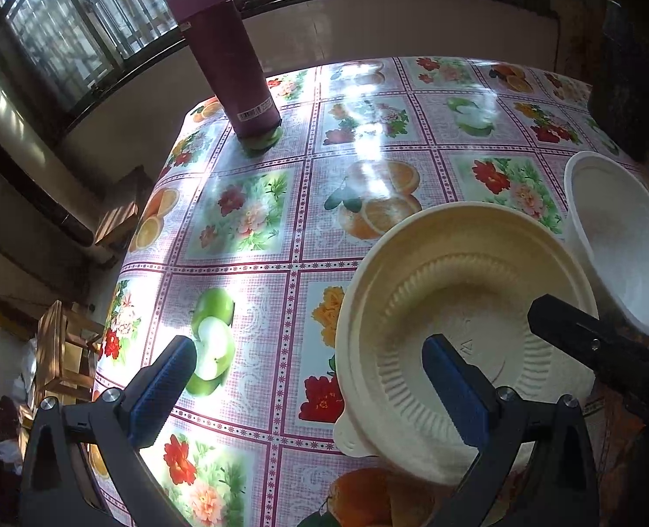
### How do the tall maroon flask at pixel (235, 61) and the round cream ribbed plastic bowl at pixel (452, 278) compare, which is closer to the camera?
the round cream ribbed plastic bowl

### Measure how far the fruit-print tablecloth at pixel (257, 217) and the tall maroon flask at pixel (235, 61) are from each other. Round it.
approx. 18 cm

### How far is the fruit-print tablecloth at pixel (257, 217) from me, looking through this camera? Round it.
approx. 23 cm

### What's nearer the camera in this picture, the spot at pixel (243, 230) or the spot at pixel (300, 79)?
the spot at pixel (243, 230)

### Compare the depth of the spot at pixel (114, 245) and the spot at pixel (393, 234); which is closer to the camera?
the spot at pixel (393, 234)

